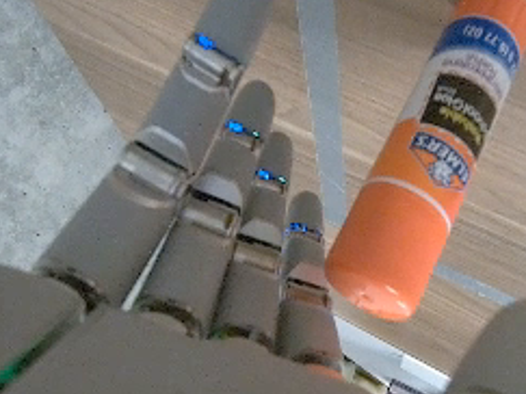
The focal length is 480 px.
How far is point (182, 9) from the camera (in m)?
0.245
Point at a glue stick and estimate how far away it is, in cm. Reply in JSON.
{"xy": [438, 141], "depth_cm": 12.7}
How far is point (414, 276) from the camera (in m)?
0.118
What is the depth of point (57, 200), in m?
0.408
